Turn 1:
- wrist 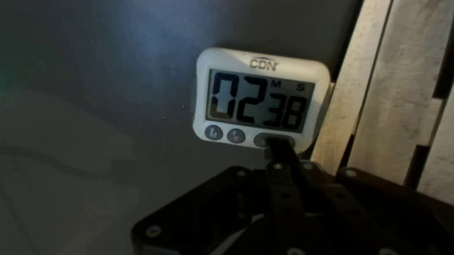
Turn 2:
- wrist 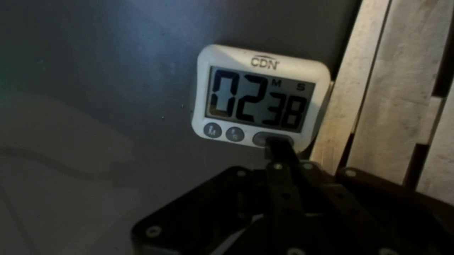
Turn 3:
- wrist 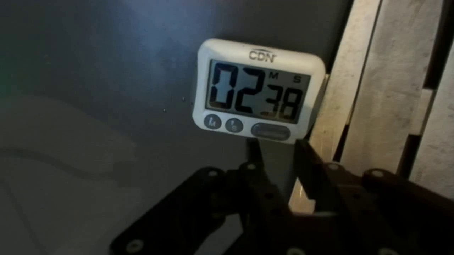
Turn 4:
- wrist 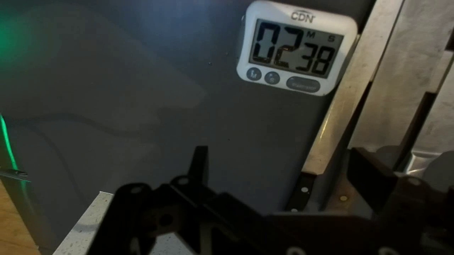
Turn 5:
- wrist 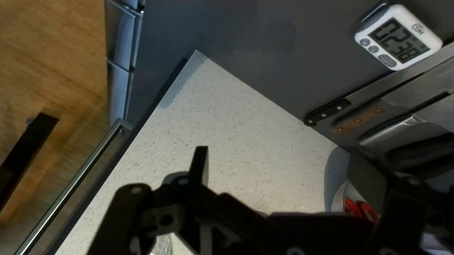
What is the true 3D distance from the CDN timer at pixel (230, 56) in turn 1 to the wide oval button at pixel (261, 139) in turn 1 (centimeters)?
5.6
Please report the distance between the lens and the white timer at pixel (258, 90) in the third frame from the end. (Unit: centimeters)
16.7
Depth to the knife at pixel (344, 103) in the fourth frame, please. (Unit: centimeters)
22.7
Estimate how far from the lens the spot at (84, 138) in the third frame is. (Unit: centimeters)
22.6
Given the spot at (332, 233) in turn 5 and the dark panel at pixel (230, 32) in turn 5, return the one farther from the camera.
dark panel at pixel (230, 32) in turn 5
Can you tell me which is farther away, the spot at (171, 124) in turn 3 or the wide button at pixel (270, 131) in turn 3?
spot at (171, 124) in turn 3
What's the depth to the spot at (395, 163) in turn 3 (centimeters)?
19.6
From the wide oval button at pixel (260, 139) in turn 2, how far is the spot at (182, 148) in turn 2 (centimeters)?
7.0
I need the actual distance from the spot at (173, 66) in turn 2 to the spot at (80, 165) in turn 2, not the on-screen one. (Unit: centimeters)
12.6
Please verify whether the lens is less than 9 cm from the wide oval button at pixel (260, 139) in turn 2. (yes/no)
No
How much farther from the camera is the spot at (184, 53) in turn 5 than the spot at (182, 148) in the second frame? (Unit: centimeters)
32.0
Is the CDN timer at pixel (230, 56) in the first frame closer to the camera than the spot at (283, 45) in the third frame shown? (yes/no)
Yes
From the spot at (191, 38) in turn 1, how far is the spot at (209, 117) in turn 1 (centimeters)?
5.4
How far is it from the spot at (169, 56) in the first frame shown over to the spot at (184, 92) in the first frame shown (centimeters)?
2.7
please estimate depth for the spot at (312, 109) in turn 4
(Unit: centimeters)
24.4
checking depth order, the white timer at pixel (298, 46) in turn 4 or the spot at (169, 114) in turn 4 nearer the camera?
white timer at pixel (298, 46) in turn 4
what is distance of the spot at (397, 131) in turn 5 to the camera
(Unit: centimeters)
45.4
